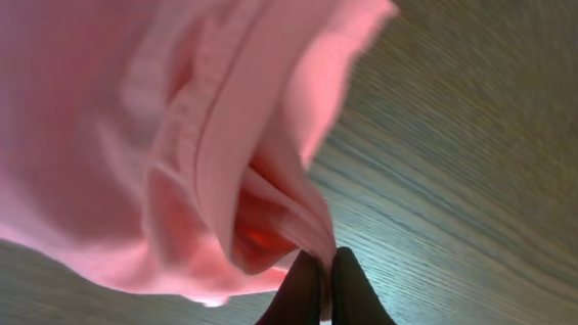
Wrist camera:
The forward distance from the fingertips along the approach axis to the pink cloth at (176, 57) is 6.2 centimetres.
In the gripper's frame, the pink cloth sits relative to its pointing line, up or down, at 4.7 centimetres up.
The left/right displacement of the pink cloth relative to the tool tip is 5.9 centimetres to the left.
